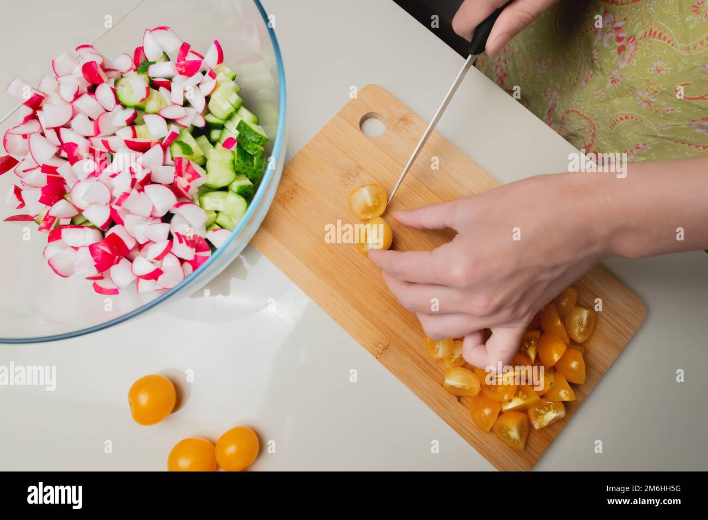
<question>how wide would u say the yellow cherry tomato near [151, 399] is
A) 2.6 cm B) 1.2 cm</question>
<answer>A)</answer>
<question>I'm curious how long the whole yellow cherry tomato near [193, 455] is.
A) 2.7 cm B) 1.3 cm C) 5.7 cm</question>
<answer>A)</answer>
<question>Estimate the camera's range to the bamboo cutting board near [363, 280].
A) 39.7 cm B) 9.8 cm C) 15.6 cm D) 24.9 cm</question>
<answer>A)</answer>
